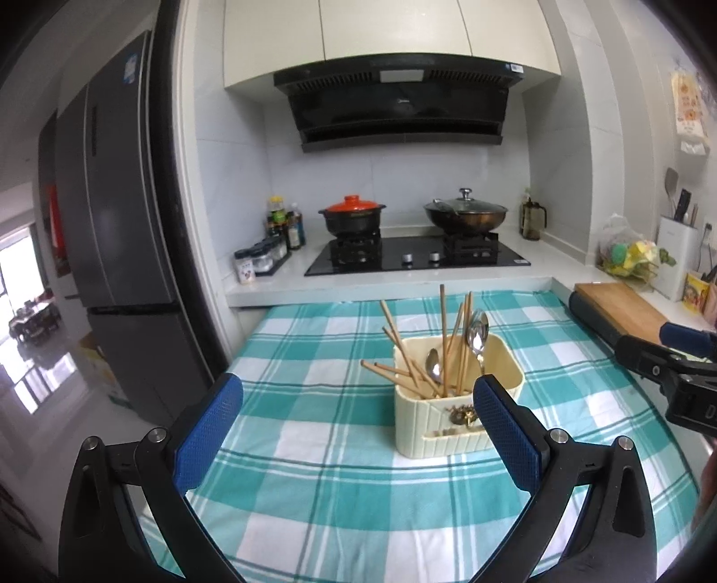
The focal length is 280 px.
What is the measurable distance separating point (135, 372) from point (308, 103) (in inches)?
56.78

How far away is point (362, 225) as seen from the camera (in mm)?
946

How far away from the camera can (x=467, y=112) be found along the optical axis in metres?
0.86

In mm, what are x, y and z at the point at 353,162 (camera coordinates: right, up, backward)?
(-11, 604, -1145)

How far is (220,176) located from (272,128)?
51.5 cm

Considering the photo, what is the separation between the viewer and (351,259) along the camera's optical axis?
0.95 metres

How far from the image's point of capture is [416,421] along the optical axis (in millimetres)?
295

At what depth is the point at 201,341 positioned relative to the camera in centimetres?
82.9

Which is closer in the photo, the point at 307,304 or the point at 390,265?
the point at 307,304

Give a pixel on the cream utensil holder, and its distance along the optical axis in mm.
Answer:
(453, 426), 296 mm

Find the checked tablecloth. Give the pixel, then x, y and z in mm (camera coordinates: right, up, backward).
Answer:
(323, 449), at (-48, -223, -362)

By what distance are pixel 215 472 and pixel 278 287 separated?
22.93 inches

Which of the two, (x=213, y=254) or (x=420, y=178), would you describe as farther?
(x=420, y=178)

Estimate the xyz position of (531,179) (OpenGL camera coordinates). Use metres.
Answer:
(0.845, 0.567, -1.051)

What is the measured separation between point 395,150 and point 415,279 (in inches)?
27.29

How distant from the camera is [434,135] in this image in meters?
0.98

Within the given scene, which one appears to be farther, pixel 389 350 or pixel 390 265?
pixel 390 265

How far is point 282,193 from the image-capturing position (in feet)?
4.01

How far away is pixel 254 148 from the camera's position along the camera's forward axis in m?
1.00
